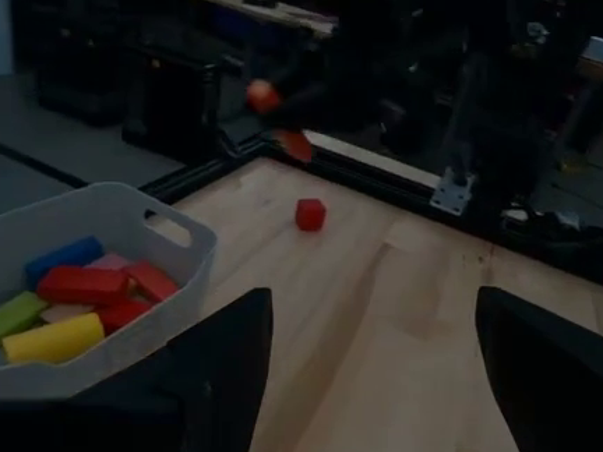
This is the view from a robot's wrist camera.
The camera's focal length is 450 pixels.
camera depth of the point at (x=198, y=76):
94 inches
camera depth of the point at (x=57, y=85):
112 inches
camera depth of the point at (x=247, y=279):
19 inches
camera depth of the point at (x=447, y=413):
15 inches
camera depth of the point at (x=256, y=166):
28 inches
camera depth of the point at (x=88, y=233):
17 inches
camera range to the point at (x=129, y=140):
106 inches
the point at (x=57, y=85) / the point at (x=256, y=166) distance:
104 inches
